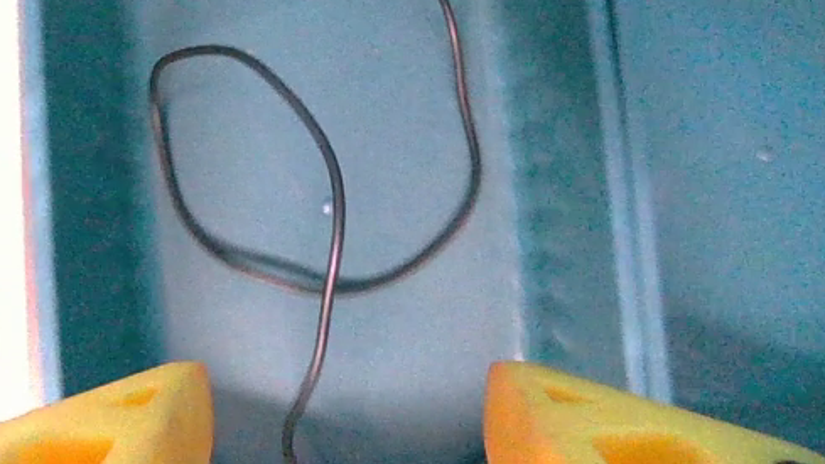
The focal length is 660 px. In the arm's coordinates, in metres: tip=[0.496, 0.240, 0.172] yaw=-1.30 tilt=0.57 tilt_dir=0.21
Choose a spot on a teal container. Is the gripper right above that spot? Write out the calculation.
Teal container: at (667, 237)
Where the gripper would land: (330, 290)
Offset right in the picture: about 0.127 m
Offset up in the picture: about 0.018 m
Picture right, in the arm's axes = (cos(yaw), sin(yaw)) = (cos(-1.30), sin(-1.30)) = (0.267, -0.964)
Picture up, in the arm's axes = (-sin(yaw), cos(yaw)) = (0.964, 0.267)
Move = offset right * picture right + offset up * picture up = 0.127 * (0.267, -0.964) + 0.018 * (0.964, 0.267) = (0.051, -0.118) m
New position = tip + move = (0.496, 0.240) + (0.051, -0.118) = (0.547, 0.122) m
Distance to move = sqrt(0.051^2 + (-0.118)^2) = 0.129 m
Lined up (within 0.02 m)? 0.129 >= 0.02, so no
